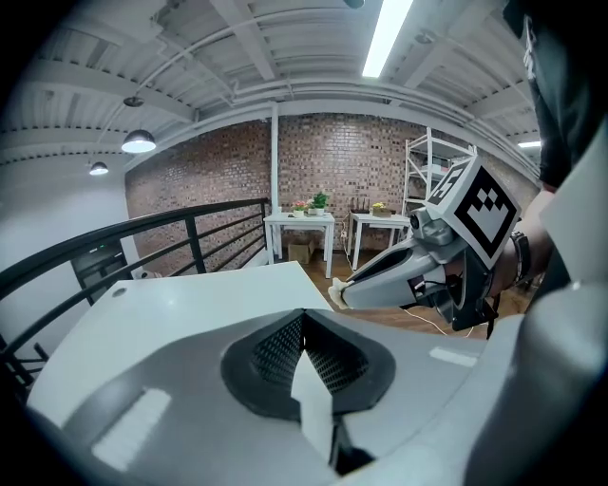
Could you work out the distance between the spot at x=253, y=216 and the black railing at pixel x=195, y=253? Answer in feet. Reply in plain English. Looks like 3.7 ft.
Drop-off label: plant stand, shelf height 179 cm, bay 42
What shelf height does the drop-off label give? 179 cm
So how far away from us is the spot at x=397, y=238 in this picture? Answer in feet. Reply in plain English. I'd estimate 7.5 ft.
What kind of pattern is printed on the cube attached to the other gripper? Black-and-white blocky marker pattern
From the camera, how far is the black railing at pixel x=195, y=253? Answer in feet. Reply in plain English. I'd estimate 3.2 ft.
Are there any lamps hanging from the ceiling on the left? Yes, dome-shaped lamps hang from the ceiling on the left.
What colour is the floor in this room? The floor is brown.
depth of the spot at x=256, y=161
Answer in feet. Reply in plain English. Close to 7.4 ft.
